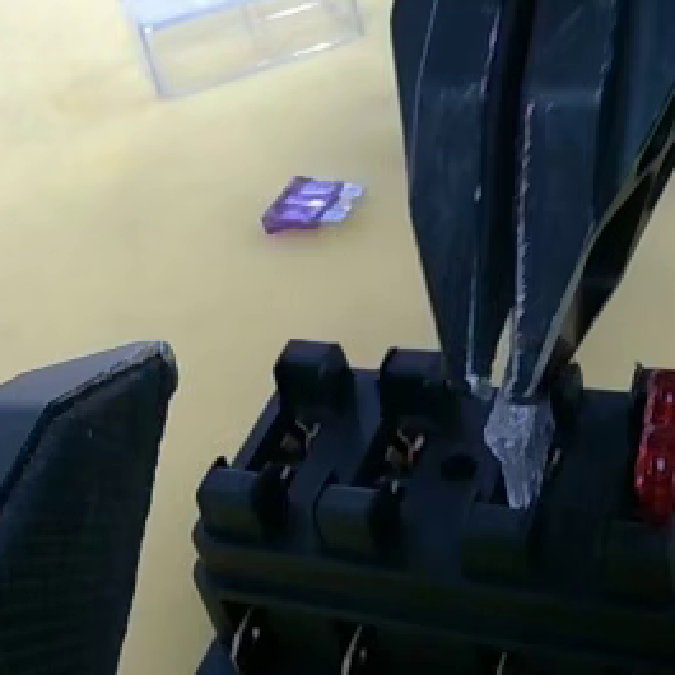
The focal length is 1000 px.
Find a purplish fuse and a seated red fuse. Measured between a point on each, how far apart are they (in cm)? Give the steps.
Purplish fuse: at (312, 202), depth: about 23.0 cm
Seated red fuse: at (666, 444), depth: about 10.7 cm
Offset across the image: about 6.1 cm
Depth offset = 23.0 - 10.7 = 12.3 cm
Distance = sqrt(offset across the image^2 + depth offset^2) = sqrt(6.1^2 + 12.3^2) = 13.7 cm
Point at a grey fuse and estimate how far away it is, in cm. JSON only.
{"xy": [515, 444], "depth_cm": 10.9}
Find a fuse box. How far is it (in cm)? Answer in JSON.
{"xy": [485, 582], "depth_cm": 10.9}
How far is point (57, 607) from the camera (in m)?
0.072
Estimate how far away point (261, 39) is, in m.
0.313
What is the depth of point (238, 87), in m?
0.295
